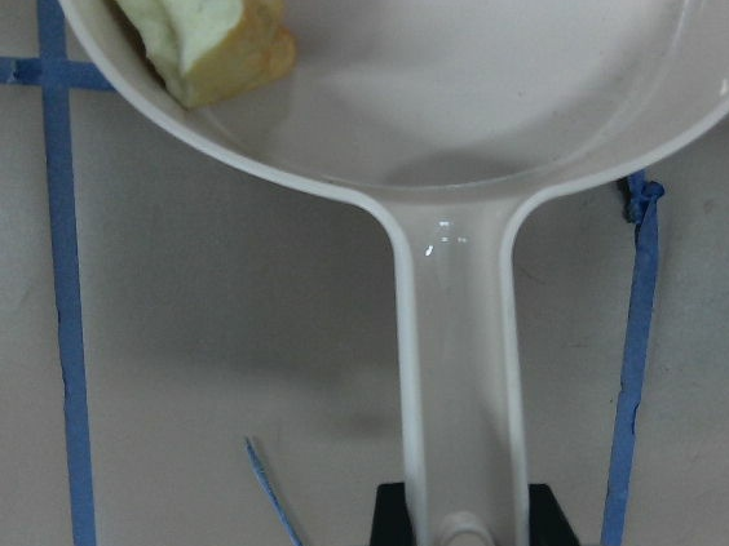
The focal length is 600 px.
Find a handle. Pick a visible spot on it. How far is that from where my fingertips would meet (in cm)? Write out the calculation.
Where the fingertips would meet: at (463, 524), depth ≈ 16.0 cm
Handle: at (467, 478), depth ≈ 15.2 cm
Ahead = object depth - fingertip depth = 15.2 - 16.0 = -0.8 cm
Right of the fingertips ≈ 0.0 cm
Down from the fingertips ≈ -1.5 cm
Total distance = √(ahead² + right² + down²) = √((-0.8)² + 0.0² + (-1.5)²) = 1.7 cm
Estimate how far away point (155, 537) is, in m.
0.27
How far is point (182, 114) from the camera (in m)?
0.19
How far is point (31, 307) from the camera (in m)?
0.24
